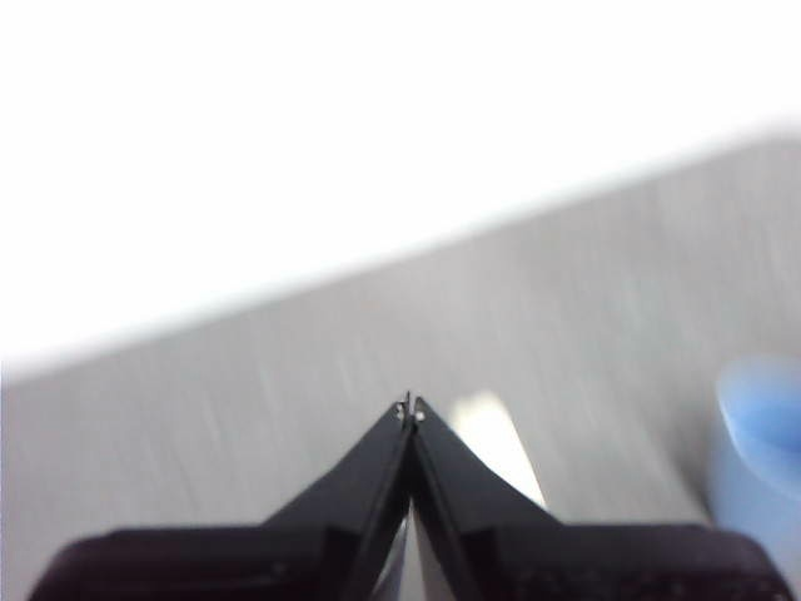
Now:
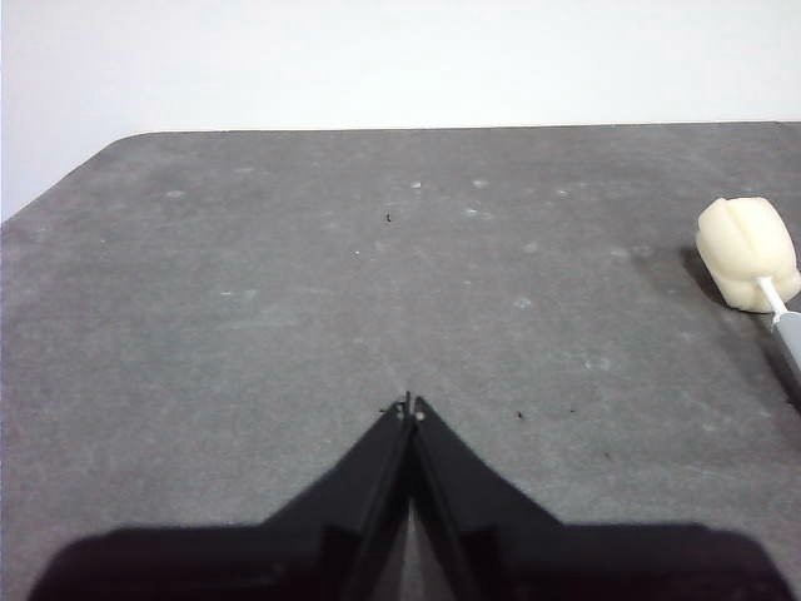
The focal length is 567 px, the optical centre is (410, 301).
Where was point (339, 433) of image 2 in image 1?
out of view
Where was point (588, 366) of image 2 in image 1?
out of view
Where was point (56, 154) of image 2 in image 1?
out of view
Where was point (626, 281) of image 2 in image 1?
hidden
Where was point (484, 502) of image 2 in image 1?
on the gripper
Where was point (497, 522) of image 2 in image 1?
on the gripper
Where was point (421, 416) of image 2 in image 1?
on the gripper
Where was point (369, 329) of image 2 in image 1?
out of view
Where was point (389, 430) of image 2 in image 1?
on the gripper
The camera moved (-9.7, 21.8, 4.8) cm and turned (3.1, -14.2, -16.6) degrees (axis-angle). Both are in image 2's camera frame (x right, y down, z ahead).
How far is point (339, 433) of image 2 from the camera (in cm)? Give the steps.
In image 1: out of view, so can't triangulate
Depth: about 28.8 cm
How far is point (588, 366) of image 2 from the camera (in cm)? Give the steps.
In image 1: out of view, so can't triangulate
Depth: about 33.2 cm
